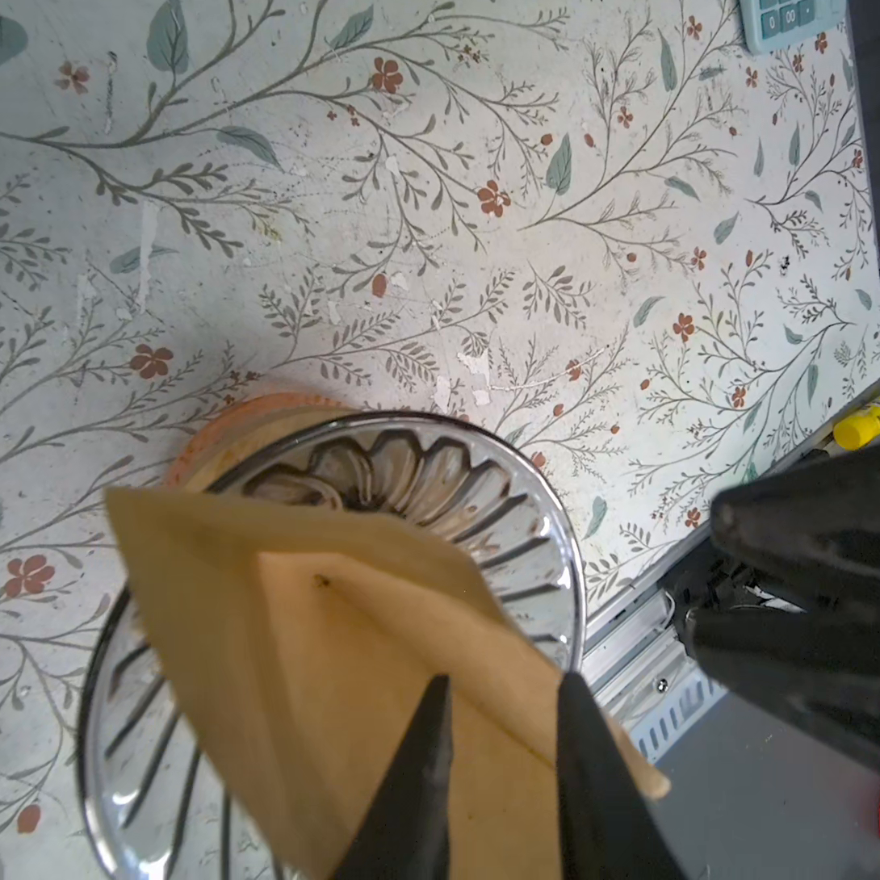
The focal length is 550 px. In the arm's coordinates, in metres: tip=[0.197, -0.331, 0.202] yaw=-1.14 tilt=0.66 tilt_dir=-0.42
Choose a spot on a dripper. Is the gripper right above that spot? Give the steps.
Dripper: pixel (465, 489)
Spot straight below the gripper: (294, 494)
Gap right in the picture ≈ 0.014 m
Gap up in the picture ≈ 0.028 m
Picture right, in the arm's axes = (cos(yaw), sin(yaw)) = (cos(-1.14), sin(-1.14)) = (0.418, -0.909)
Picture up, in the arm's axes = (-sin(yaw), cos(yaw)) = (0.909, 0.418)
Move = gap right × picture right + gap up × picture up = 0.014 × (0.418, -0.909) + 0.028 × (0.909, 0.418) = (0.031, -0.001) m
Goal = tip + move = (0.197, -0.331) + (0.031, -0.001) = (0.228, -0.332) m
Distance to move = √(0.031² + (-0.001)²) = 0.031 m
Lined up (within 0.02 m)? 0.031 ≥ 0.02, so no
